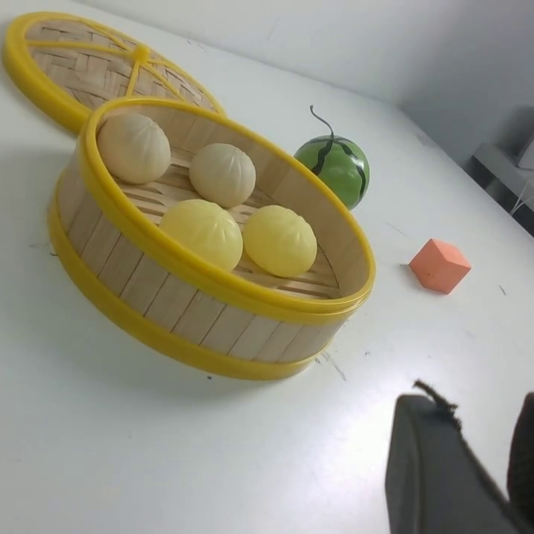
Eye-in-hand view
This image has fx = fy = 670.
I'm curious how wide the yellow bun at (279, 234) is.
Approximately 2.1 inches
